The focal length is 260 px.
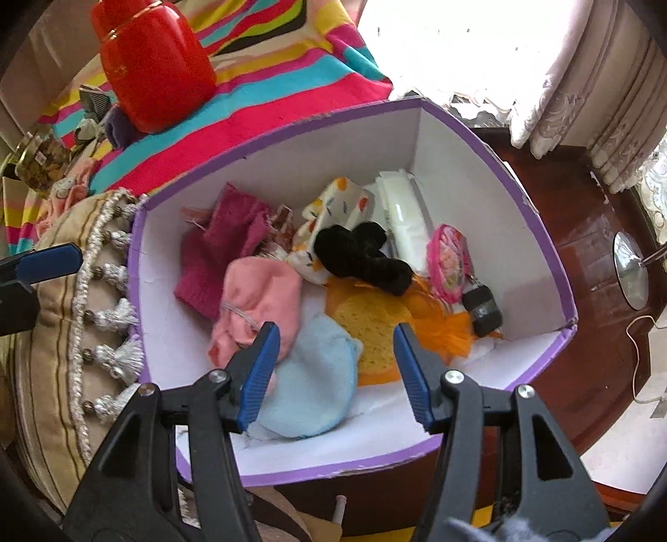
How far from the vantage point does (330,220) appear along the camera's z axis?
0.826 feet

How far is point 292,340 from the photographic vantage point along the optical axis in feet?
0.721

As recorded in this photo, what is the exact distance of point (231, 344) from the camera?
0.636 ft

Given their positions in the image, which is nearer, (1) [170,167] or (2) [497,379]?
(2) [497,379]

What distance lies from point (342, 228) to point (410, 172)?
0.429 feet

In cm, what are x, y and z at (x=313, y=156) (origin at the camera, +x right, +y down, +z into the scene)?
(-2.4, -10.2, 23.6)

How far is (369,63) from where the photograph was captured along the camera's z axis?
252 mm

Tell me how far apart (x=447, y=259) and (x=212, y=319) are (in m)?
0.227

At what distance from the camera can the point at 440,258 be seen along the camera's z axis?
206 millimetres

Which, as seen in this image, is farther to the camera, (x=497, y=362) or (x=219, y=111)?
(x=219, y=111)

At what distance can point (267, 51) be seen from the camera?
303 mm

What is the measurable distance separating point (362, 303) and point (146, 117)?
345 mm

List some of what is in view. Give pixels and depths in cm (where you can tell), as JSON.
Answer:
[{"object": "red jar", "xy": [154, 70]}, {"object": "beige tasselled cushion", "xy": [70, 316]}, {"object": "magenta knit cloth", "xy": [225, 246], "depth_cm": 24.9}, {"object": "elastic band", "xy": [242, 314]}, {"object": "purple-rimmed white box", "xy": [454, 121], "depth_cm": 19.3}, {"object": "black scrunchie", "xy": [362, 259], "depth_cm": 22.2}]

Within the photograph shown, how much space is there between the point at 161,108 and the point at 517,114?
1.204 m

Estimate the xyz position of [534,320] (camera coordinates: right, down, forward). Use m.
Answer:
(0.169, 0.051, 0.170)

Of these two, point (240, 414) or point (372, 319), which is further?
point (372, 319)

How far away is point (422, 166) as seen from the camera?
274mm

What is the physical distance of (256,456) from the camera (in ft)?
0.525
